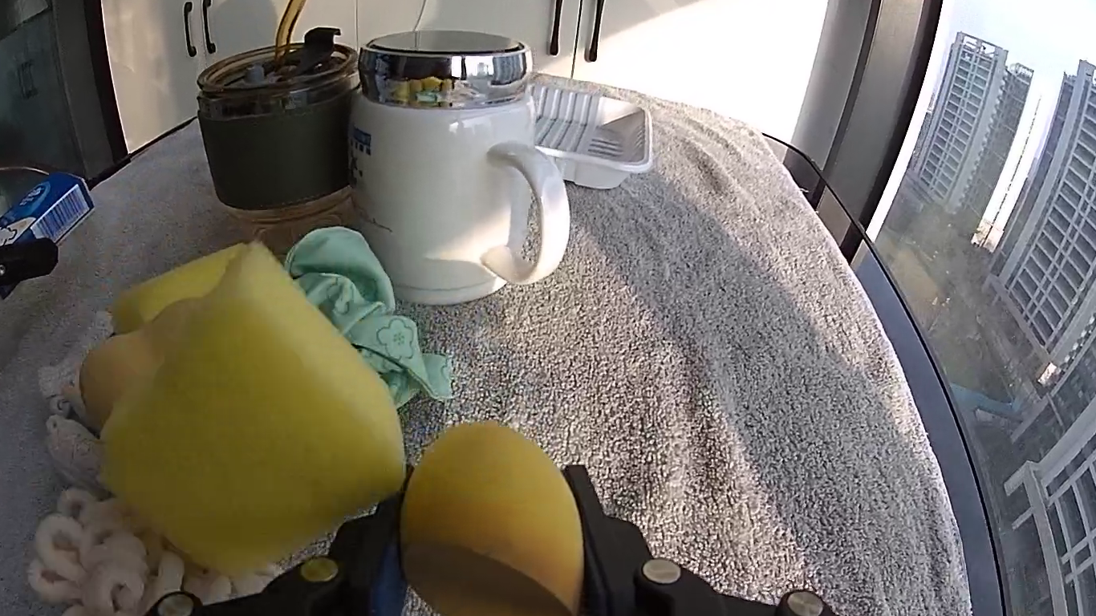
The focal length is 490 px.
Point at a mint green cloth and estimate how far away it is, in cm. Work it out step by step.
Location: (331, 266)
Edges: (309, 233), (429, 396)
Size in the image = sqrt((429 - 309)^2 + (396 - 233)^2) = 202 px
Real size: about 7.3 cm
Depth = focal length * real size / size in the image = 490 * 7.3 / 202 = 17.7 cm
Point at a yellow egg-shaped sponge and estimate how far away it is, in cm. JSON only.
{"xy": [492, 534], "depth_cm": 8.2}
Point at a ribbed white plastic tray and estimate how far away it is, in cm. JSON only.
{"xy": [594, 136], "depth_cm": 43.2}
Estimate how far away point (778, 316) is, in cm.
25.6
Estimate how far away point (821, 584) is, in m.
0.141
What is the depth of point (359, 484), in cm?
9.5
